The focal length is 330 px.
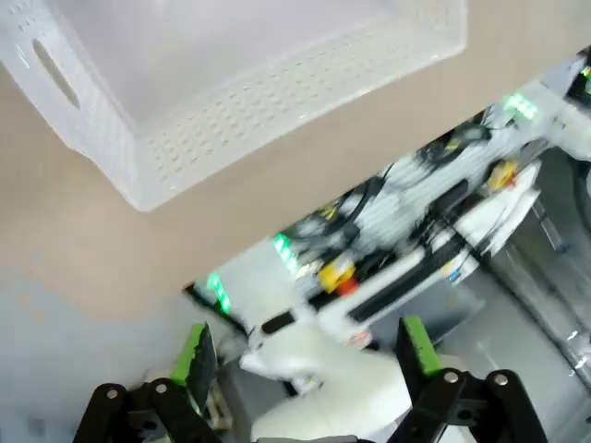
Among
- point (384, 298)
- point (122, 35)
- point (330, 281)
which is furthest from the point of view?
point (384, 298)

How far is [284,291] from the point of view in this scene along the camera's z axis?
531 millimetres

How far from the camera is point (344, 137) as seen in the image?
0.343 metres

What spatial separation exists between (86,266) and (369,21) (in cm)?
36.1

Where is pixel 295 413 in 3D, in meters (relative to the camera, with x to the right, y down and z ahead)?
(0.001, 0.253, 0.406)

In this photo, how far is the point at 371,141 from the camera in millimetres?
367

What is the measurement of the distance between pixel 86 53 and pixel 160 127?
85mm

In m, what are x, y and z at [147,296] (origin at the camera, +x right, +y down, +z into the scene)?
(-0.180, 0.086, 0.375)

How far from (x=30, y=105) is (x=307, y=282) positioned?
0.699 meters

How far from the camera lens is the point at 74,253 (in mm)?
278

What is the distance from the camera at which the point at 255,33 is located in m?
0.223

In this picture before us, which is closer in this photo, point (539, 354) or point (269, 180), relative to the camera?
point (269, 180)

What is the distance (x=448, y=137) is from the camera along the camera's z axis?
1.984 ft

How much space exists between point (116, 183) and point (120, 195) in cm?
9.5

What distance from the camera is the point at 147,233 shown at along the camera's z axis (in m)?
0.308

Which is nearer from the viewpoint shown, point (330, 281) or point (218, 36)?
point (218, 36)

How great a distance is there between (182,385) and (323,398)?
367 mm

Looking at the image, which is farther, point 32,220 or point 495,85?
point 495,85

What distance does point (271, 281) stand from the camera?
1.779 ft

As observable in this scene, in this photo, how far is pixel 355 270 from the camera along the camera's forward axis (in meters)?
0.809

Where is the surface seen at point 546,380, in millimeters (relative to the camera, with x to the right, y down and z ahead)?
(1318, 810, 1265)

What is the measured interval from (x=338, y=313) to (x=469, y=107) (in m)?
0.687

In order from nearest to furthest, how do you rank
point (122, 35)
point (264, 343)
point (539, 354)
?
point (122, 35) → point (264, 343) → point (539, 354)
